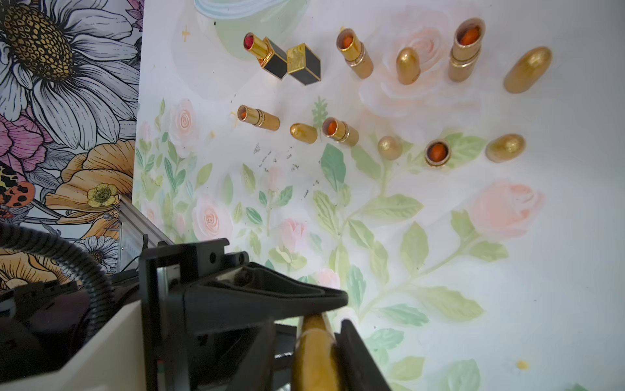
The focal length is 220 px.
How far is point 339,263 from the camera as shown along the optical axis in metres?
0.273

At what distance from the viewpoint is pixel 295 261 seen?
1.005 ft

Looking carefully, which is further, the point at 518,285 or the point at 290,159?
the point at 290,159

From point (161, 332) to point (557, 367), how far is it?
0.976 ft

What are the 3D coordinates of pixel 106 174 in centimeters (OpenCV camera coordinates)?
(-48.7, -6.8, 53.1)

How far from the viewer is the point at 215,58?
0.347m

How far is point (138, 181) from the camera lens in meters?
0.513

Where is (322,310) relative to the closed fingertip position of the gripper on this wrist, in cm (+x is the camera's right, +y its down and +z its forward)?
(0.7, 0.1, 2.0)

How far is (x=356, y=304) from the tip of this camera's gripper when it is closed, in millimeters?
192

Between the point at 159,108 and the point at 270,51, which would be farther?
the point at 159,108

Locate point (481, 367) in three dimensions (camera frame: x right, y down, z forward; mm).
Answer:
(167, 145, 208)

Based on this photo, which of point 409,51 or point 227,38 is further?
point 227,38

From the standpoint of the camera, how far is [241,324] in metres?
0.107

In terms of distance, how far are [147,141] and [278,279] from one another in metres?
0.498

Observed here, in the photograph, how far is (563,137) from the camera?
0.167 meters

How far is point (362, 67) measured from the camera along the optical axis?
0.214 meters

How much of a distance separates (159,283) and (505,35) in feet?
0.969

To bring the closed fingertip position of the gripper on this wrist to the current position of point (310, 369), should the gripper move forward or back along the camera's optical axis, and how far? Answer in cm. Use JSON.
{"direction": "back", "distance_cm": 2.4}

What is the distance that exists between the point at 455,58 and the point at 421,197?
0.363 feet

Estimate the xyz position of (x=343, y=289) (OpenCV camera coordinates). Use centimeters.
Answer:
(4.6, 9.9, 27.3)

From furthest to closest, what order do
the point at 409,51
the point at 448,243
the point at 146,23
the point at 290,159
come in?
the point at 146,23 > the point at 290,159 > the point at 448,243 > the point at 409,51

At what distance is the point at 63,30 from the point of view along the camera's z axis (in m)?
0.400

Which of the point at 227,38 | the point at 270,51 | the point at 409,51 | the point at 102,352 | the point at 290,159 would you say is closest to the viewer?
the point at 102,352

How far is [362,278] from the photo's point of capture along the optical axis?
0.259 metres

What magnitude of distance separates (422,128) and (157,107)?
0.488 metres

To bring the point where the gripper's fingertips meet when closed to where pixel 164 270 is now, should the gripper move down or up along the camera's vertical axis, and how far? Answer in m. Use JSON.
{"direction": "up", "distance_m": 0.019}

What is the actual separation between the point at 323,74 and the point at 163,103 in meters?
0.351
